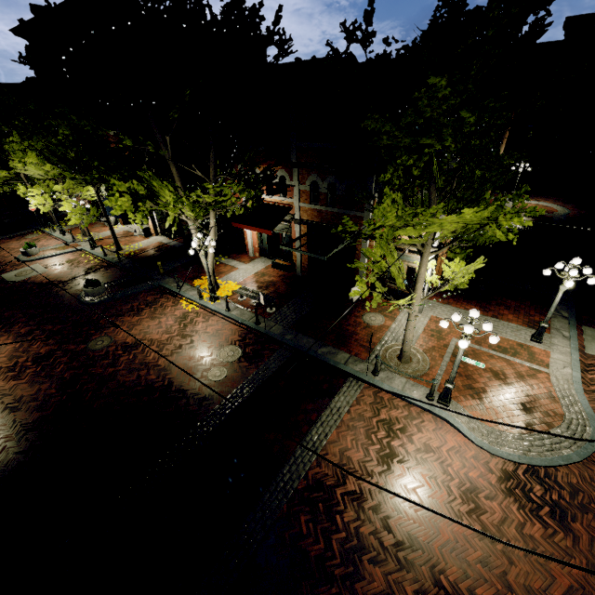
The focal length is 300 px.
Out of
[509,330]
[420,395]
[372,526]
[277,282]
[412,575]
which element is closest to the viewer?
[412,575]

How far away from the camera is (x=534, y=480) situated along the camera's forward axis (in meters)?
7.89

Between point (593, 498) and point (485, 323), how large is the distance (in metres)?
5.04

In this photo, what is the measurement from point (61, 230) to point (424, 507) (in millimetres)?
31014

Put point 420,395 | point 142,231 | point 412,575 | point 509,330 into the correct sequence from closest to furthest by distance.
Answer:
point 412,575, point 420,395, point 509,330, point 142,231

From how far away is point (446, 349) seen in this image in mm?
12008

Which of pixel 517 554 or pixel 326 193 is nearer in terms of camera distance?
pixel 517 554

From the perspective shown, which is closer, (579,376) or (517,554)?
(517,554)

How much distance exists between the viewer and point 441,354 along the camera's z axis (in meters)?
11.8

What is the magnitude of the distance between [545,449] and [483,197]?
24.1 feet

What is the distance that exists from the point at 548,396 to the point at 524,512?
14.5ft

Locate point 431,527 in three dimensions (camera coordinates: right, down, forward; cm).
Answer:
(319, 547, 707)

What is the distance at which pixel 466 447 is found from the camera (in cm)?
868

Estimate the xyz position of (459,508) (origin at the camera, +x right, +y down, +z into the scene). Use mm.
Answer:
(4030, 5231, 7391)

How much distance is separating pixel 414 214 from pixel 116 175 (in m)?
11.7

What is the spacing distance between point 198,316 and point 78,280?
961 centimetres

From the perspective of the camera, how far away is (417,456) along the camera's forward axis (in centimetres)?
848

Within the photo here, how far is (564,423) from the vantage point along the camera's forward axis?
917cm

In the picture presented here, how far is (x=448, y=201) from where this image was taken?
332 inches

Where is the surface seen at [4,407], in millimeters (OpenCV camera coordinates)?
(-10283, 3862, 10430)

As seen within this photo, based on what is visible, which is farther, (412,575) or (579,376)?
(579,376)

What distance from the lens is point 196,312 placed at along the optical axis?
15.0 meters

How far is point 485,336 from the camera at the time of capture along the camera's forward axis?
41.3ft
